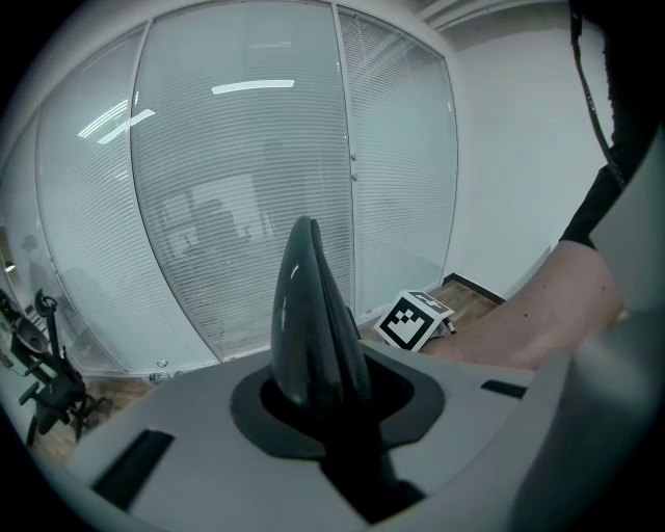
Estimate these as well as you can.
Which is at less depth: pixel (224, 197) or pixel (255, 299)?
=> Pixel (224, 197)
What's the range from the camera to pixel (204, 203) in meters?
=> Around 0.62 m
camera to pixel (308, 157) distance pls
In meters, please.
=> Around 0.74 m
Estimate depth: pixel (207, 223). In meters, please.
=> Around 0.67 m
